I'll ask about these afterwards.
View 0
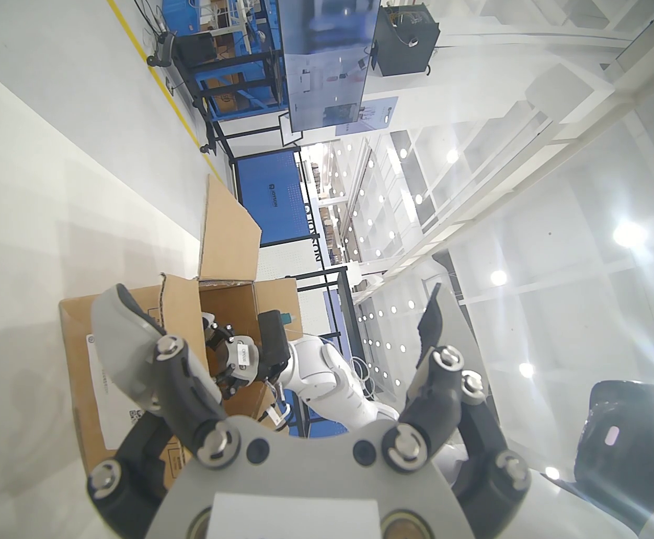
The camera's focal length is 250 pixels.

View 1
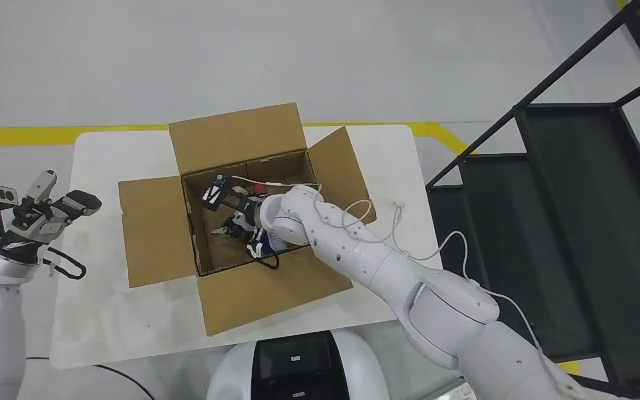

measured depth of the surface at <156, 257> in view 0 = 45 cm
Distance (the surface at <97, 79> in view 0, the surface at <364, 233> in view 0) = 529 cm
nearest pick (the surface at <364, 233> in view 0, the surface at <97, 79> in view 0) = The surface at <97, 79> in view 0
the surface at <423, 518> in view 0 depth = 5 cm
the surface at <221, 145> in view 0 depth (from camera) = 334 cm
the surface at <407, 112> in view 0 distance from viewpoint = 363 cm
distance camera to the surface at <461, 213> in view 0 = 458 cm
